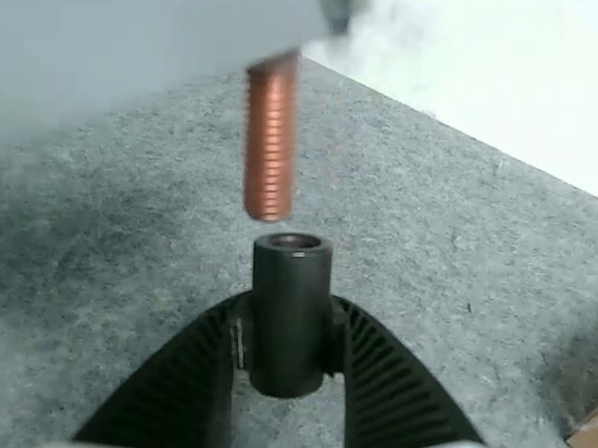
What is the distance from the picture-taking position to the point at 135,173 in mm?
321

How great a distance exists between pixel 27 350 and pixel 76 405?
36mm

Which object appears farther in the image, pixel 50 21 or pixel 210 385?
pixel 210 385

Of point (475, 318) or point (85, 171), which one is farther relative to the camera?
point (85, 171)

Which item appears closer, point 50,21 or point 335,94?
point 50,21

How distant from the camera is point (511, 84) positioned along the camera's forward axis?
41.7 cm

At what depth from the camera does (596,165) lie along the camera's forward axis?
1.336 feet

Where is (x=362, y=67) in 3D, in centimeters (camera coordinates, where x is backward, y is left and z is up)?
(-49.3, -6.5, 15.8)

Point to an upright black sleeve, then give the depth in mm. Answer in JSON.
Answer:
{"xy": [293, 300], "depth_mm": 118}

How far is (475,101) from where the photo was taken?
44.2cm

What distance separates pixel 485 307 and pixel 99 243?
0.223 meters

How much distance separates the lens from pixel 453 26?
424mm

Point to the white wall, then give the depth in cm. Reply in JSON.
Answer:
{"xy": [520, 61], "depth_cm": 40.5}

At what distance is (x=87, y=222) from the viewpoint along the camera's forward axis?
0.281m

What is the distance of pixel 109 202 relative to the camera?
0.296 meters

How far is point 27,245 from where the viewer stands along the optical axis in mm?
261

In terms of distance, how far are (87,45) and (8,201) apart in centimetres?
27.9

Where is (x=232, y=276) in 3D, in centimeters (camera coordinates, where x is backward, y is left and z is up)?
(-26.9, 3.6, -2.9)

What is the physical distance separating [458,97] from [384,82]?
76mm
